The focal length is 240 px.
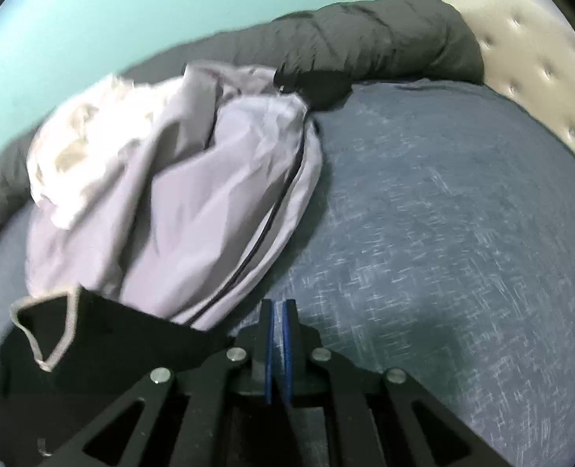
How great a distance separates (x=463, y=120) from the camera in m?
0.310

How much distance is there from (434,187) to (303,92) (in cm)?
24.3

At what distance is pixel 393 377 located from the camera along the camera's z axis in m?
0.063

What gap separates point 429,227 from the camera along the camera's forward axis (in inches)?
7.81

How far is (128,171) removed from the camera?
7.64 inches

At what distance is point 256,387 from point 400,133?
0.360 metres

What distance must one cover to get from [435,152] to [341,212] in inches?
6.98

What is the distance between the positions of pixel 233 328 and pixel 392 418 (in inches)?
5.47

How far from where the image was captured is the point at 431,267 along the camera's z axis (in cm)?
17.3

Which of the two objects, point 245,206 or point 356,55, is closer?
point 245,206

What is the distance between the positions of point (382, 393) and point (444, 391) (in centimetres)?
10.5

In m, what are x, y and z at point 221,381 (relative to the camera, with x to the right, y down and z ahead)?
(-0.020, 0.045, 0.062)

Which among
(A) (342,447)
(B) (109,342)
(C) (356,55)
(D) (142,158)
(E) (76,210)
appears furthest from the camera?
(C) (356,55)

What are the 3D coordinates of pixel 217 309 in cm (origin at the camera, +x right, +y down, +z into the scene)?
(-4.9, 5.3, 15.8)

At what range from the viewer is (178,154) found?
0.192 m

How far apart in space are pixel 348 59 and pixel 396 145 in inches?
10.62

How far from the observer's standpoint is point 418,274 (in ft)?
0.563

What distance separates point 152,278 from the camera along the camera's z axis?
172 mm

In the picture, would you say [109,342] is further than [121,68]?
No

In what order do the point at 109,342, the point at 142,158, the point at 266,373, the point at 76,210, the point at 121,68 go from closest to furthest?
the point at 266,373, the point at 109,342, the point at 142,158, the point at 76,210, the point at 121,68

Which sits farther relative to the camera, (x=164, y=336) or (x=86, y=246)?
(x=86, y=246)

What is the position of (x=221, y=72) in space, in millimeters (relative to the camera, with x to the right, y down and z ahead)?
(-83, -213, 260)

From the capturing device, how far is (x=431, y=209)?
21.1cm
